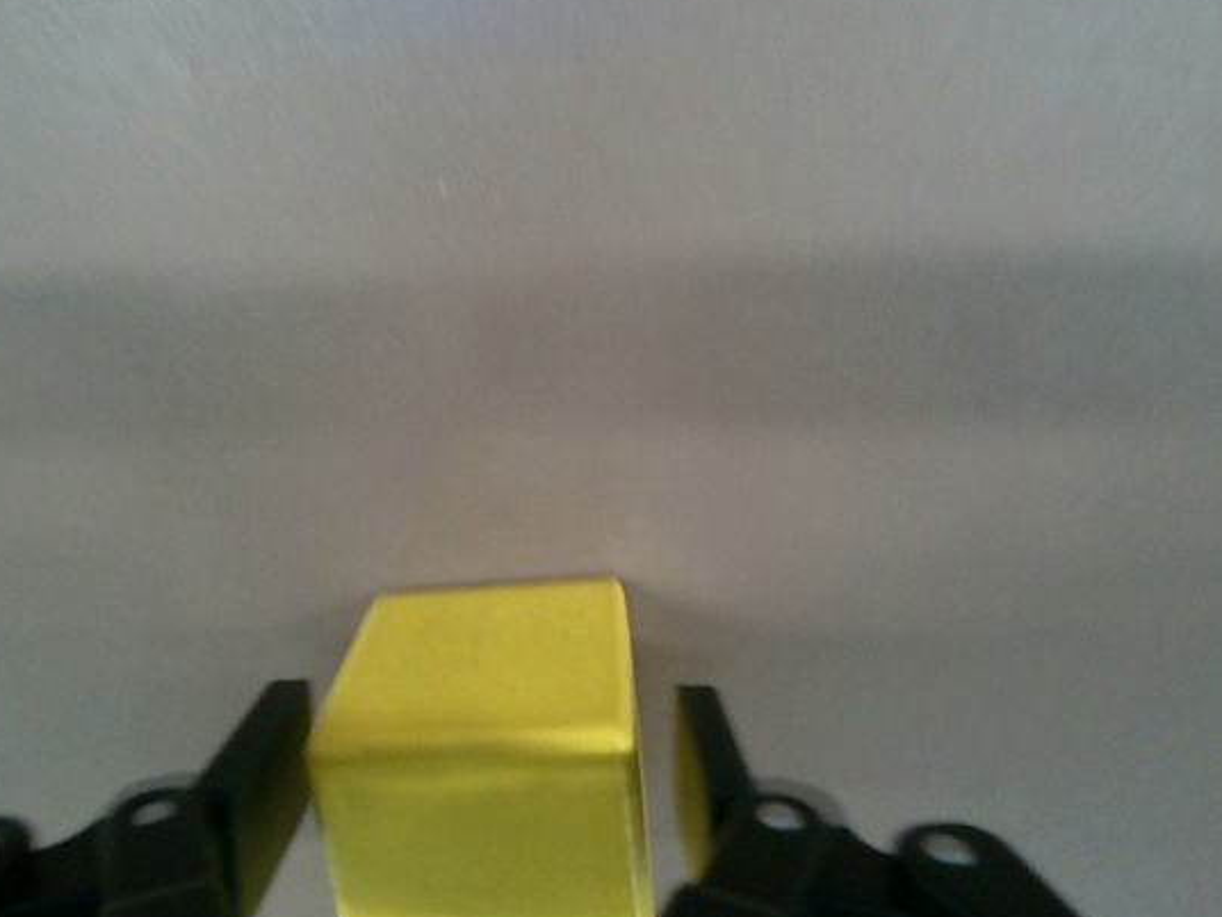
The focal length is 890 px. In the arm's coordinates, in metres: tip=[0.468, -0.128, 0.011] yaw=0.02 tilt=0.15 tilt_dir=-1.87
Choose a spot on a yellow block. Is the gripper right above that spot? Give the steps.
Yellow block: pixel (473, 744)
Spot straight below the gripper: (499, 728)
Gap right in the image ≈ 0.000 m
Gap up in the image ≈ 0.017 m
Image right, in the arm's axes = (cos(yaw), sin(yaw)) = (cos(0.02), sin(0.02)) = (1.000, 0.020)
Image up, in the arm's axes = (-sin(yaw), cos(yaw)) = (-0.020, 1.000)
Move = gap right × image right + gap up × image up = 0.000 × (1.000, 0.020) + 0.017 × (-0.020, 1.000) = (0.000, 0.017) m
Goal = tip + move = (0.468, -0.128) + (0.000, 0.017) = (0.468, -0.111) m
Distance to move = √(0.000² + 0.017²) = 0.017 m
Lined up (within 0.02 m)? 0.017 < 0.02, so yes
